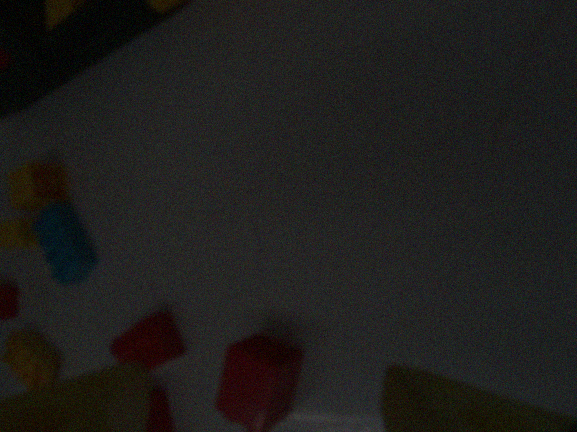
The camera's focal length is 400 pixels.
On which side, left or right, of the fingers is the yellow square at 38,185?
Left
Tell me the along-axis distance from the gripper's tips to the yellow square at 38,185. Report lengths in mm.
241 millimetres
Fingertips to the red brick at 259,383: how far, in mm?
114 millimetres
